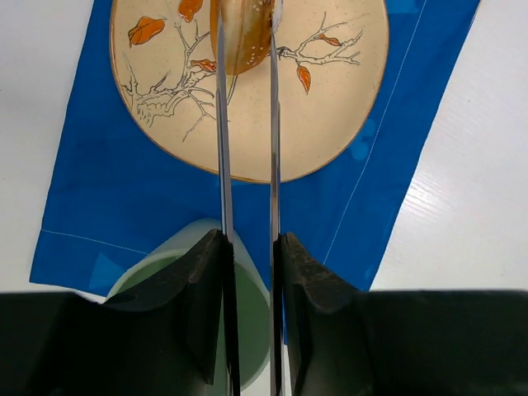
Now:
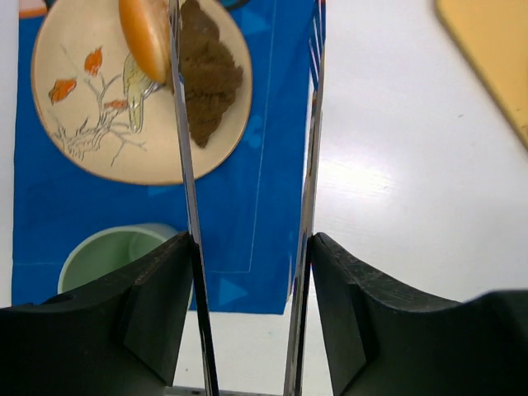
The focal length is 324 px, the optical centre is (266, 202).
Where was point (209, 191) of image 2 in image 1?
[289, 198]
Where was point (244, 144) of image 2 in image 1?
[347, 153]
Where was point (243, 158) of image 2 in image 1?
[340, 168]
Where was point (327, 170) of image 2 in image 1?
[431, 205]
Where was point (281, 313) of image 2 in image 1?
hidden
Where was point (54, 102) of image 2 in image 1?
[132, 45]
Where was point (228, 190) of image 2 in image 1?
[311, 202]
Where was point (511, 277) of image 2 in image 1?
out of view
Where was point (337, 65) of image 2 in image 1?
[482, 79]
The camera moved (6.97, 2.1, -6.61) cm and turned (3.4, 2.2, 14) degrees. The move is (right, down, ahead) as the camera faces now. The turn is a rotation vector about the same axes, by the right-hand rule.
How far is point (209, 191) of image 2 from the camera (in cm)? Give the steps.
Match in image 1: (289, 198)
Lens distortion: small
Without the rotation = (289, 198) rotated by (-3.4, -2.2, -14) degrees = (277, 213)
Parallax in x = 277 - 209 = 68 px
Pixels from centre = 277 - 266 = 11 px
Depth = (focal length * move right - pixels from centre * move ahead) / parallax = (324 * 6.97 - 11 * (-6.61)) / 68 = (2258.28 - (-72.71)) / 68 = 2330.99 / 68 = 34.3 cm
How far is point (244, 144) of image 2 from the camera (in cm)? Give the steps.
Match in image 1: (347, 153)
Lens distortion: small
Without the rotation = (347, 153) rotated by (-3.4, -2.2, -14) degrees = (322, 156)
Parallax in x = 322 - 244 = 78 px
Pixels from centre = 322 - 266 = 56 px
Depth = (focal length * move right - pixels from centre * move ahead) / parallax = (324 * 6.97 - 56 * (-6.61)) / 78 = (2258.28 - (-370.16)) / 78 = 2628.44 / 78 = 33.7 cm
